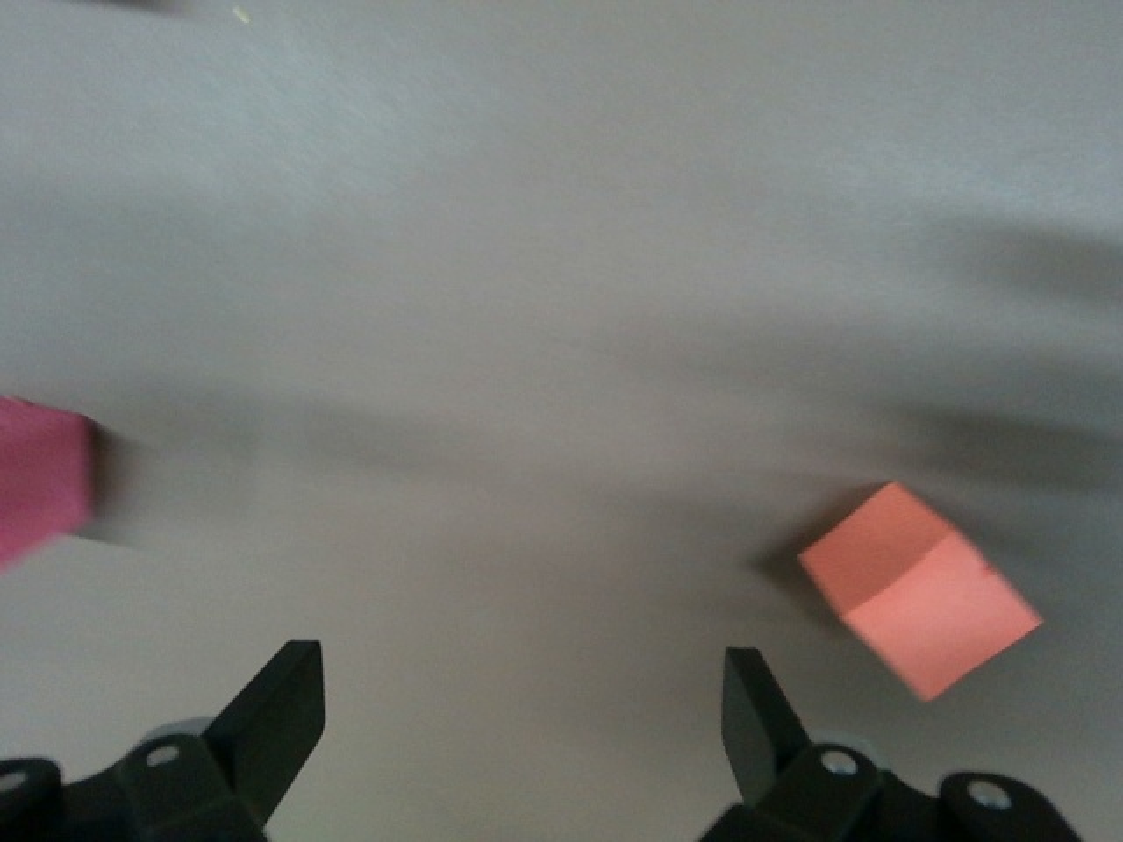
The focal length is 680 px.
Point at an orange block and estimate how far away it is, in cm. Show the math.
Location: (909, 586)
Opposite edges: (865, 641), (969, 542)
Span in the image = √((969 − 865)² + (641 − 542)²) = 144 px
True span ≈ 6.0 cm
Distance = focal length × true span / span in the image = 680 × 6.0 / 144 = 28.3 cm
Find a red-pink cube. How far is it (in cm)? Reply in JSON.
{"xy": [44, 442], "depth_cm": 31.5}
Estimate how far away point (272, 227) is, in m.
0.308
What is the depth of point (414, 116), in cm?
29.3
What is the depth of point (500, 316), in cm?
31.7
